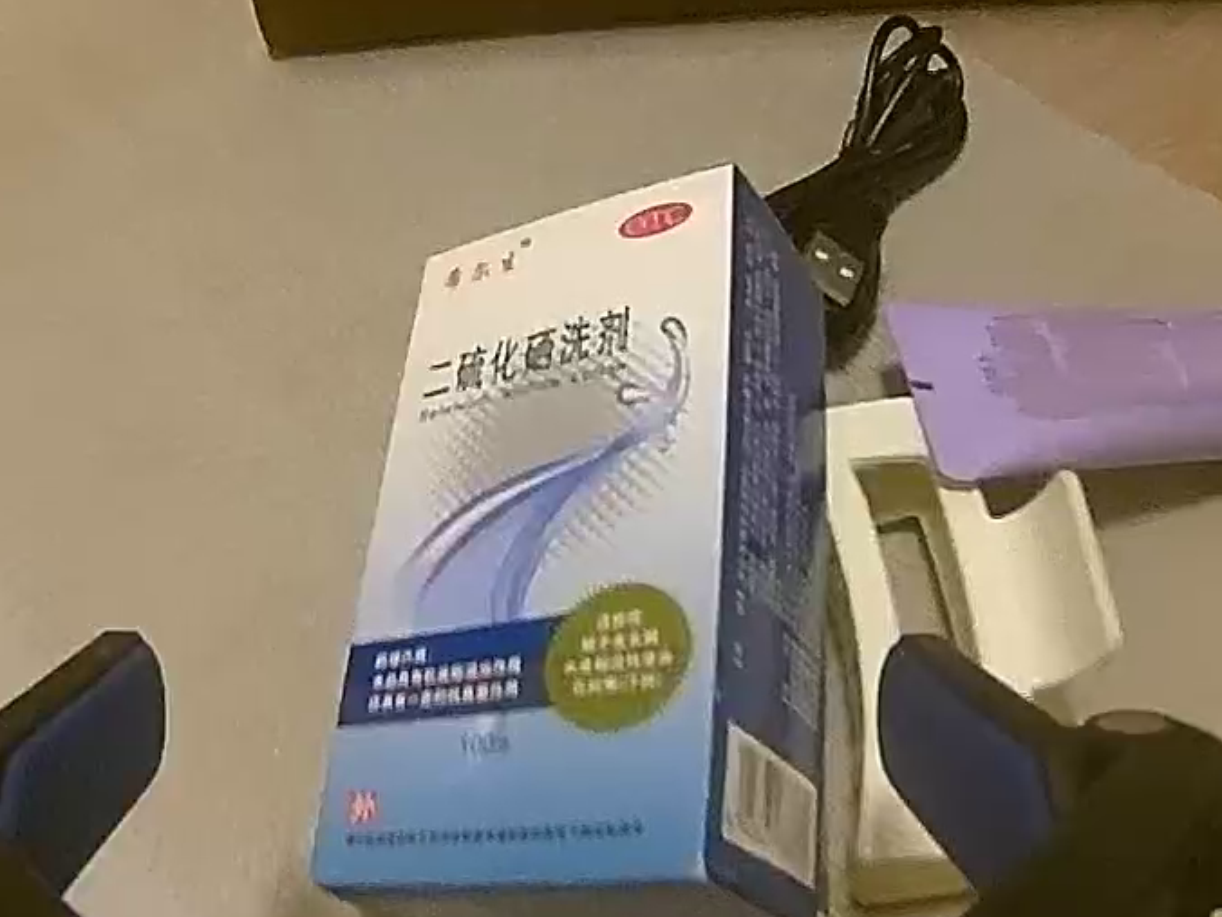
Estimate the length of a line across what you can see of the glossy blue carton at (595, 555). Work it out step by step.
Real size ≈ 7.4 cm
Opposite edges: (367, 549), (828, 563)
Apparent size = √((828 - 367)² + (563 - 549)²) = 461 px
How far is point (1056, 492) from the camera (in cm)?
21.3
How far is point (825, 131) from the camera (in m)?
0.310
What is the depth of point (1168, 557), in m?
0.242
